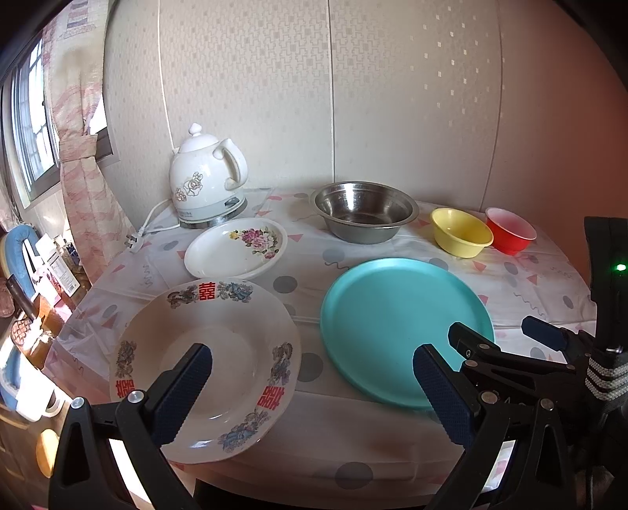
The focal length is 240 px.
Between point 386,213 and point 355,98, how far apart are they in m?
0.251

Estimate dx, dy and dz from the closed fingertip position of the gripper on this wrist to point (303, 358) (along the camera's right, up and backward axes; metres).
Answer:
(-0.008, -0.046, -0.093)

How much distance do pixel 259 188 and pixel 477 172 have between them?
537 millimetres

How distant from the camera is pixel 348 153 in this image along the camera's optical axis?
0.471 meters

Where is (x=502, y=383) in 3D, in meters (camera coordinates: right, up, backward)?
(0.090, -0.052, -0.079)

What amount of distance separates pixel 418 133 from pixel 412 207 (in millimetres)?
217

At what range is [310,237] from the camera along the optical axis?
0.379 meters

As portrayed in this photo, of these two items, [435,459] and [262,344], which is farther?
[262,344]

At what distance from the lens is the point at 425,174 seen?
47.5 centimetres

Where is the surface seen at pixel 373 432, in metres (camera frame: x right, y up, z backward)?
(0.050, -0.130, -0.163)

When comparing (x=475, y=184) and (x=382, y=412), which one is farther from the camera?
(x=475, y=184)

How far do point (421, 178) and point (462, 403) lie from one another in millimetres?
537

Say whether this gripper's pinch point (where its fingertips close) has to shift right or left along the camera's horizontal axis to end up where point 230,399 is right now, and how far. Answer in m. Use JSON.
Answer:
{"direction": "left", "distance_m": 0.073}

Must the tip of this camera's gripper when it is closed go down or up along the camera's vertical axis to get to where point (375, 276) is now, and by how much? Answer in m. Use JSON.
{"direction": "up", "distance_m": 0.032}

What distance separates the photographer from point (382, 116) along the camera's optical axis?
404mm

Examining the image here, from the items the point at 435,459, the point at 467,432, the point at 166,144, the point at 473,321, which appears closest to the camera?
the point at 467,432

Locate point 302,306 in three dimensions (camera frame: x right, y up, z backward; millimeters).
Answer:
(-11, -37, -274)

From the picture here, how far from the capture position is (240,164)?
0.357 m

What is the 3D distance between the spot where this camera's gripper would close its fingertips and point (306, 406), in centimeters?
9.5

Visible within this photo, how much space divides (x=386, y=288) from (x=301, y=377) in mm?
149

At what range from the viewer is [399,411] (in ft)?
0.572

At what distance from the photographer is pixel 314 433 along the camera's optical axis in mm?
165

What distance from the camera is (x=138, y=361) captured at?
189 millimetres

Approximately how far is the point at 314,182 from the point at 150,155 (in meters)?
0.454

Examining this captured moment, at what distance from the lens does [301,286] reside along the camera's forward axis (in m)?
0.297

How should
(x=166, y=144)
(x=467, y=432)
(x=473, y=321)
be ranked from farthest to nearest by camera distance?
1. (x=166, y=144)
2. (x=473, y=321)
3. (x=467, y=432)
